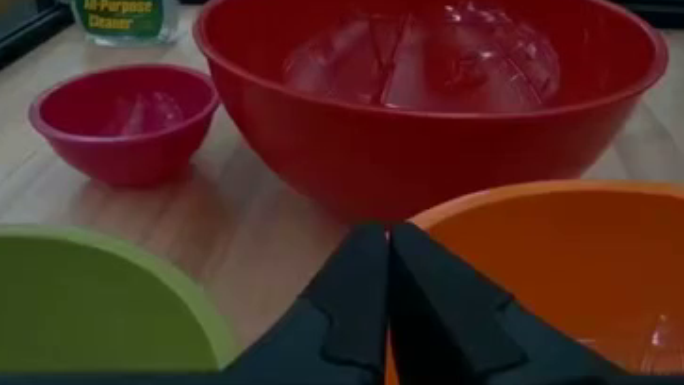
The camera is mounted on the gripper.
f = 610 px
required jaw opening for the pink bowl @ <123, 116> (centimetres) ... 10
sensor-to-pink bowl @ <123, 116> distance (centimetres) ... 43
